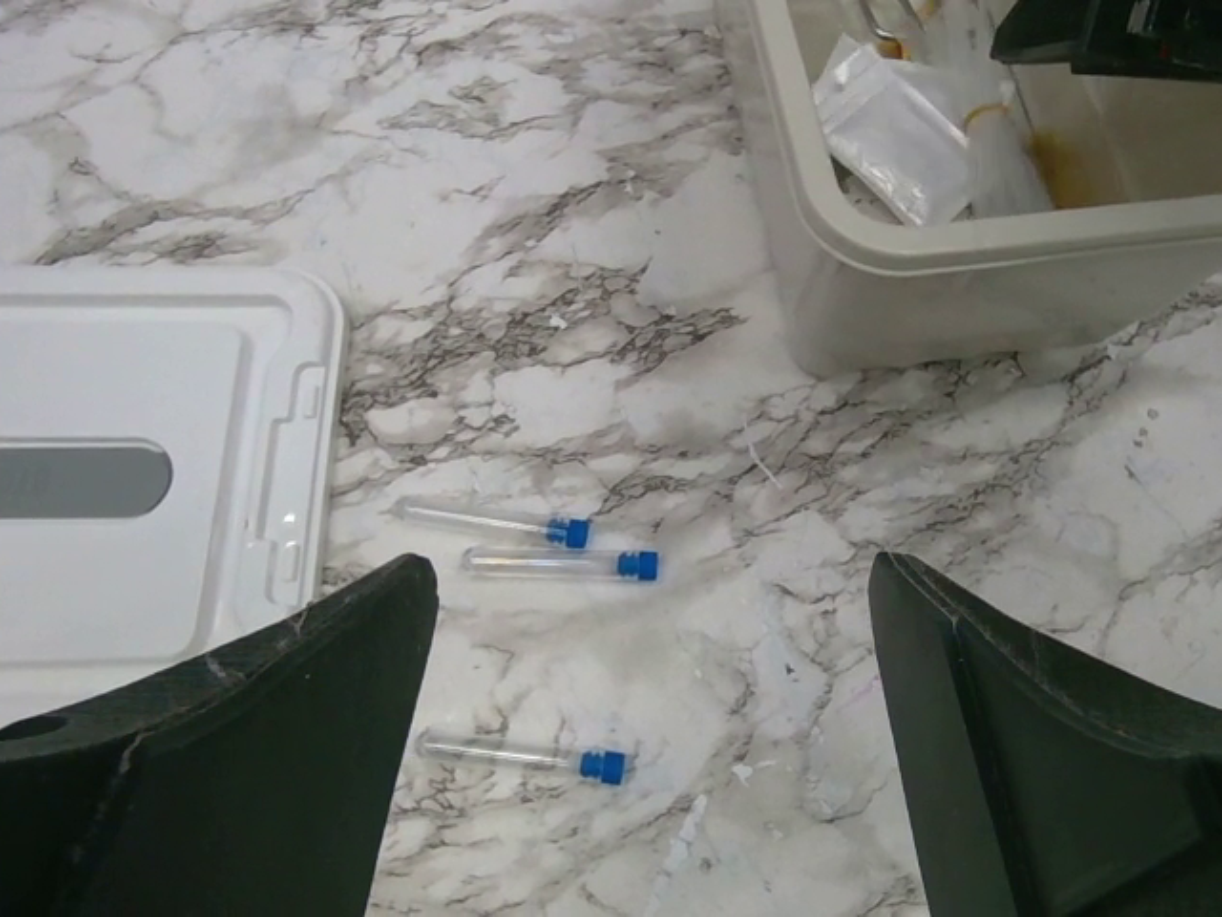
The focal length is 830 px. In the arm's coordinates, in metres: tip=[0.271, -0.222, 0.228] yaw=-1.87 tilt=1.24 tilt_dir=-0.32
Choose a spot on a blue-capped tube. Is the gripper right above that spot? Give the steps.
Blue-capped tube: pixel (535, 526)
Where the gripper would land: (643, 698)
Error right in the picture ≈ -0.049 m
Error up in the picture ≈ 0.073 m
Picture right, in the arm's axes = (cos(yaw), sin(yaw)) = (cos(-1.87), sin(-1.87)) = (-0.295, -0.956)
Picture up, in the arm's axes = (-sin(yaw), cos(yaw)) = (0.956, -0.295)
Move = error right × picture right + error up × picture up = -0.049 × (-0.295, -0.956) + 0.073 × (0.956, -0.295) = (0.084, 0.025) m
Goal = tip + move = (0.271, -0.222) + (0.084, 0.025) = (0.355, -0.197) m
Length of the move = √(0.084² + 0.025²) = 0.088 m
Lined up (within 0.02 m)? 0.088 ≥ 0.02, so no
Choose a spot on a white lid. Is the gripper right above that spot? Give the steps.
White lid: pixel (79, 381)
Where the gripper would land: (643, 698)
Error right in the picture ≈ -0.251 m
Error up in the picture ≈ 0.132 m
Picture right, in the arm's axes = (cos(yaw), sin(yaw)) = (cos(-1.87), sin(-1.87)) = (-0.295, -0.956)
Picture up, in the arm's axes = (-sin(yaw), cos(yaw)) = (0.956, -0.295)
Move = error right × picture right + error up × picture up = -0.251 × (-0.295, -0.956) + 0.132 × (0.956, -0.295) = (0.200, 0.201) m
Goal = tip + move = (0.271, -0.222) + (0.200, 0.201) = (0.471, -0.021) m
Length of the move = √(0.200² + 0.201²) = 0.284 m
Lined up (within 0.02 m)? 0.284 ≥ 0.02, so no
